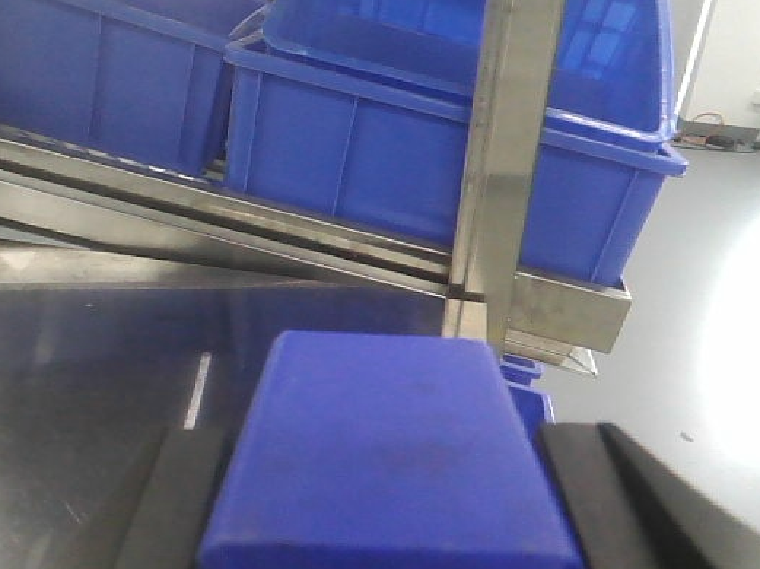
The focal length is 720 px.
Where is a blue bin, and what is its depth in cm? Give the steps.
Pixel: (387, 520)
Edge pixels: (220, 492), (553, 492)
Span in pixels = 553 - 220 = 333 px
True span ≈ 3.9 cm
Depth = focal length · true span / span in pixels = 720 · 3.9 / 333 = 8.4 cm
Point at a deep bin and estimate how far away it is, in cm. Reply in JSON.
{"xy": [347, 148], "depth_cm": 75.9}
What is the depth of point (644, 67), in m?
0.86
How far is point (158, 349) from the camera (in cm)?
58.8
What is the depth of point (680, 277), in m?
3.08
